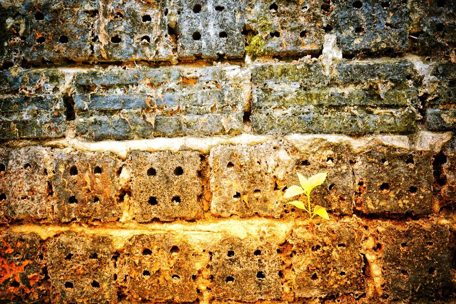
Q: Teleop here, how wide is the small sprout so I can set the jaws? Tell me briefly.
A: Approximately 48 mm.
Q: how far between the small sprout near <307, 191> and the perforated brick near <328, 258>
Tell me briefly.
A: Approximately 92 mm.
